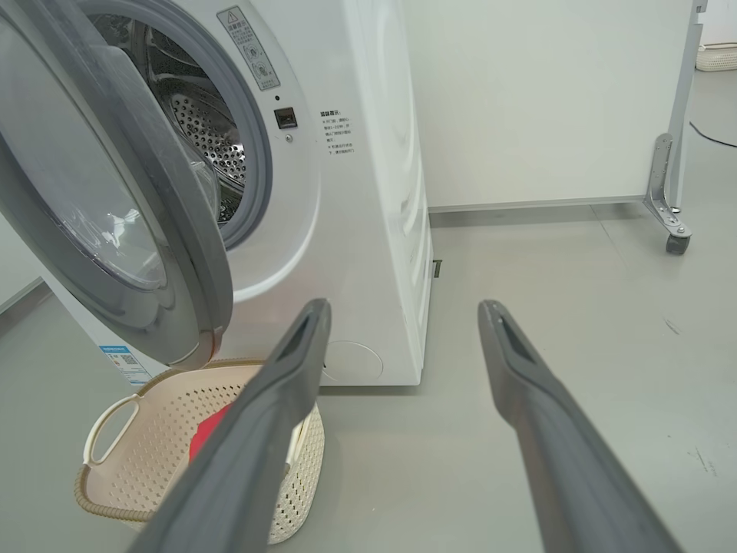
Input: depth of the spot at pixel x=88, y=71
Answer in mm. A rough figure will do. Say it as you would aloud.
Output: two hundred twenty millimetres
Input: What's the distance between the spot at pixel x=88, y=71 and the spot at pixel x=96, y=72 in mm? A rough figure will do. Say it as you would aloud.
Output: four millimetres
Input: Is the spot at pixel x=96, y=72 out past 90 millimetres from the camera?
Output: yes
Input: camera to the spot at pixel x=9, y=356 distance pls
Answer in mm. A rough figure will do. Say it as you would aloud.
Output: nine hundred sixty-two millimetres
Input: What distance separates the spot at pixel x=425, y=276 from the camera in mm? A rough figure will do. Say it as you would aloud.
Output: seven hundred sixty-four millimetres
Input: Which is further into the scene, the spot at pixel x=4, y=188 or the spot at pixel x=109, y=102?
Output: the spot at pixel x=4, y=188
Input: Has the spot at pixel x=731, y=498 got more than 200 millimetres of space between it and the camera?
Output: yes
